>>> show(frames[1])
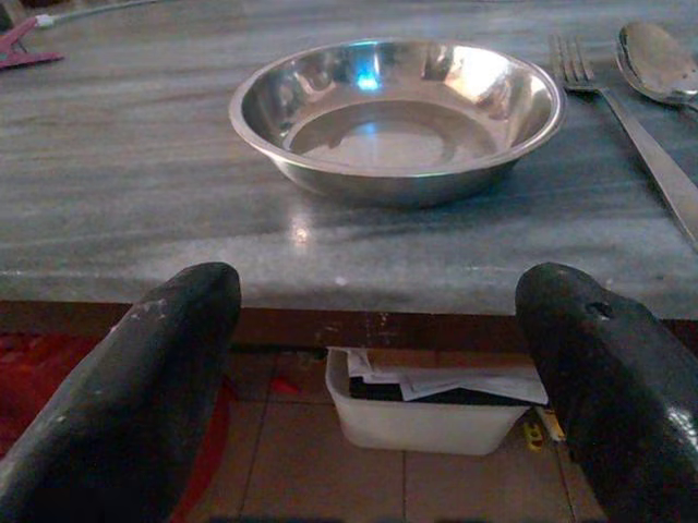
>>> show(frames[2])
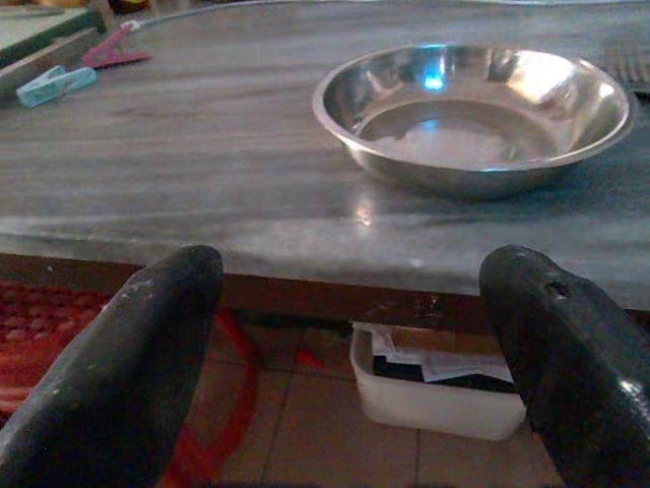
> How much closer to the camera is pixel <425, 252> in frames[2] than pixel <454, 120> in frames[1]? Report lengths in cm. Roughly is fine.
6 cm
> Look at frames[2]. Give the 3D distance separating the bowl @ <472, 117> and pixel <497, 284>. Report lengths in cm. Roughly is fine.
About 17 cm
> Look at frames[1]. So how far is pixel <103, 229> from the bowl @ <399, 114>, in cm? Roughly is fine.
About 15 cm
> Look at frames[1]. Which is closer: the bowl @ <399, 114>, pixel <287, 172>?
Pixel <287, 172>
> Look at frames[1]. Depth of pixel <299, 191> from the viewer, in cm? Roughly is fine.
About 20 cm
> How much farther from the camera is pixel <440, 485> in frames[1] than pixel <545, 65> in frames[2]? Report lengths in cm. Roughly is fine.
56 cm
